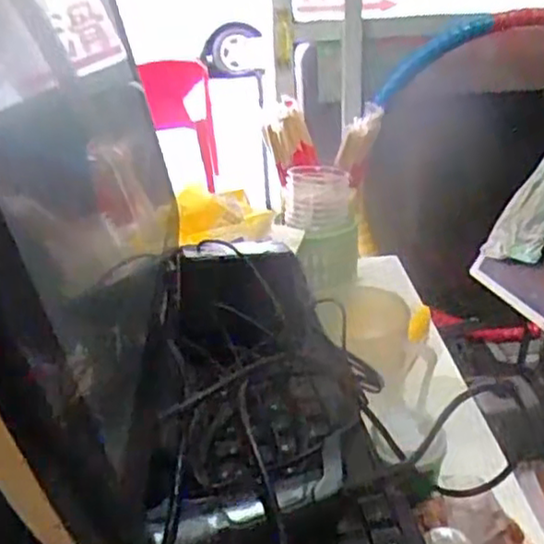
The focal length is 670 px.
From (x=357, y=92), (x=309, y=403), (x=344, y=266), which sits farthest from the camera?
(x=357, y=92)

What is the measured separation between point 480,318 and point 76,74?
122.3 centimetres

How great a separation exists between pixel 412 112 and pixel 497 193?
0.407 metres

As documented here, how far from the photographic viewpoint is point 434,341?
74.4cm

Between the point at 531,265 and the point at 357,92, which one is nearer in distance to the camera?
the point at 531,265

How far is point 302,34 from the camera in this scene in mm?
1559

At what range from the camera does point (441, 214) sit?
1.773m

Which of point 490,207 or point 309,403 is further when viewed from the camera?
point 490,207

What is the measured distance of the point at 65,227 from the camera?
785mm

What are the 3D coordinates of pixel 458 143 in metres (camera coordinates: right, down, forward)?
(0.478, -0.330, 1.677)

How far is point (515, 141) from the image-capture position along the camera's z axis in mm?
1721

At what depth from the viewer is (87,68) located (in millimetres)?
1659

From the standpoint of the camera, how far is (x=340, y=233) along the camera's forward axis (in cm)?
70.1

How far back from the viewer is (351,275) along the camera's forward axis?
71.7cm

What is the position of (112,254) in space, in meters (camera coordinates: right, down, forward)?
(-0.188, -0.022, 0.812)

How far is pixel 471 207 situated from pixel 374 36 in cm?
54.0

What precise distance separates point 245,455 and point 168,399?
0.065 meters

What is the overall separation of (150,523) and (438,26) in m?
1.485

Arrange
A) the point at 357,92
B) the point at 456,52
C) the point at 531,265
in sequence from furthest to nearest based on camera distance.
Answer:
the point at 357,92, the point at 456,52, the point at 531,265

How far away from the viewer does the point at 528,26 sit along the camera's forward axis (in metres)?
1.535

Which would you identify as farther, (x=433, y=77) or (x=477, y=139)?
(x=477, y=139)

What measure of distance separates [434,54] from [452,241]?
0.520 m

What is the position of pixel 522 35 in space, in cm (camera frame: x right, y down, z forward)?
(60.1, -56.8, 154.4)
